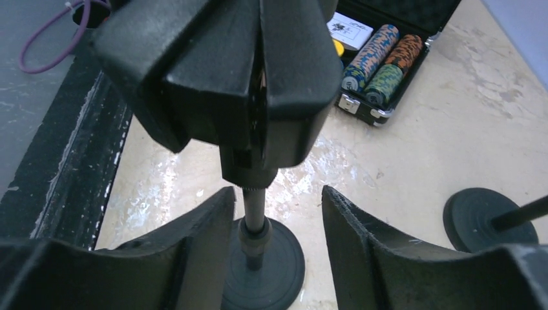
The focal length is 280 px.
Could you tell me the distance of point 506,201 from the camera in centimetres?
36.0

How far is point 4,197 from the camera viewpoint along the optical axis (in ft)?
1.05

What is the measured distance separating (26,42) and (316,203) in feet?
1.71

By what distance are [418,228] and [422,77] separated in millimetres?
287

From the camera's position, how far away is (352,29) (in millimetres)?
503

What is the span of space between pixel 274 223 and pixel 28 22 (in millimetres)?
542

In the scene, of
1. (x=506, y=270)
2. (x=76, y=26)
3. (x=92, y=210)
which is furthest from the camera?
(x=76, y=26)

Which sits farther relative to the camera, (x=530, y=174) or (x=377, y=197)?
(x=530, y=174)

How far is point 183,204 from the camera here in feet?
1.12

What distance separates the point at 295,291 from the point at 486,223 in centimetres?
25.1

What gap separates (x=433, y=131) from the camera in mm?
432

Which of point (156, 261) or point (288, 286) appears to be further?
point (288, 286)

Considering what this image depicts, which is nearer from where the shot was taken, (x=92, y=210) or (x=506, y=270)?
(x=506, y=270)

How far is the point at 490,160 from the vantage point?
1.354ft

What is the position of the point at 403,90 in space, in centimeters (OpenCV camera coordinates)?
(18.8, -10.4, 42.3)

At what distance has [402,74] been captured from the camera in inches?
17.03

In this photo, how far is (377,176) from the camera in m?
0.38

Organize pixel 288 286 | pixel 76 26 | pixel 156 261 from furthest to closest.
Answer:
pixel 76 26, pixel 288 286, pixel 156 261

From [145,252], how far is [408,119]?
450 millimetres

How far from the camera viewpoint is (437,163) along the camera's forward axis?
1.318ft

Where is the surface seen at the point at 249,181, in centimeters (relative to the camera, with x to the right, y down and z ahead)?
(-1.1, 0.9, 10.5)

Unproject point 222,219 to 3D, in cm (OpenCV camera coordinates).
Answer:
(-2.4, 2.6, 12.1)

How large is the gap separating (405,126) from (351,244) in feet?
1.27
